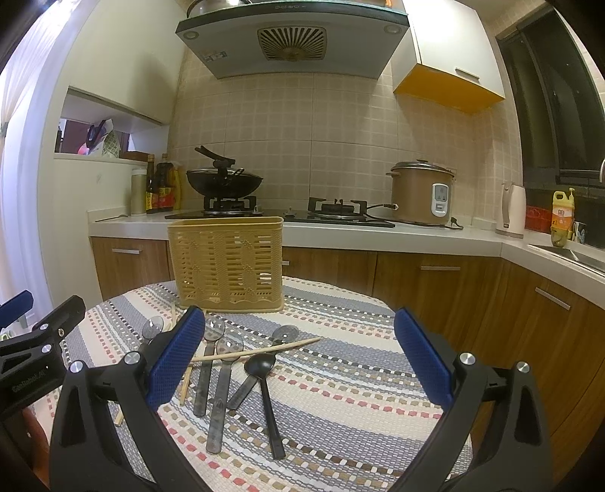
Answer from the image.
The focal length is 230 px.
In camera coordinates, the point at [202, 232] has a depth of 329mm.
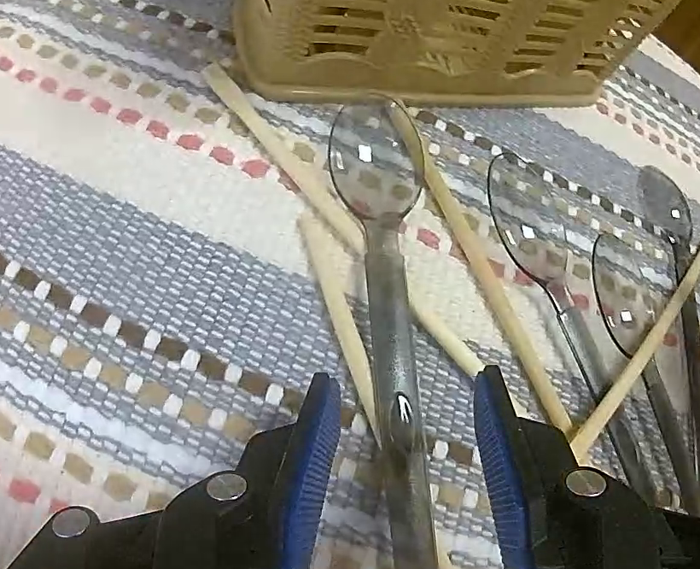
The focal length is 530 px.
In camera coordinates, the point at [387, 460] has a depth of 148mm.
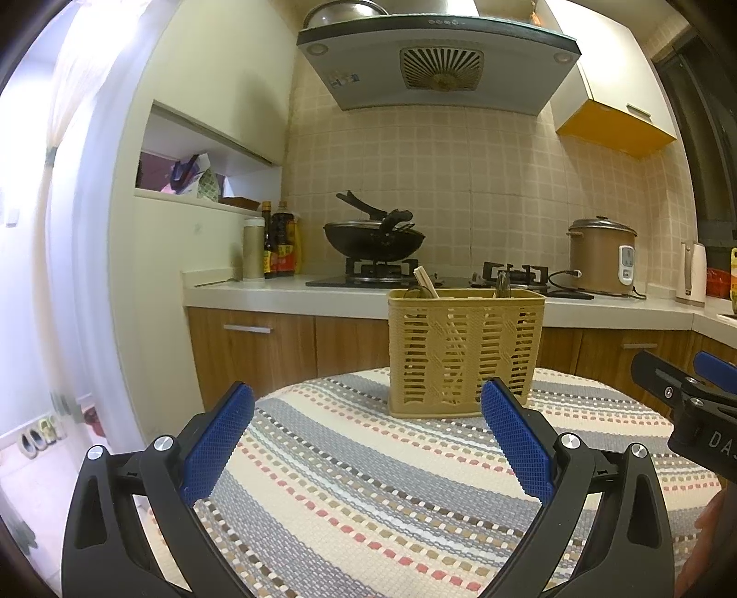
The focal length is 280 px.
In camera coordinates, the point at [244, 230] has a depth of 814mm.
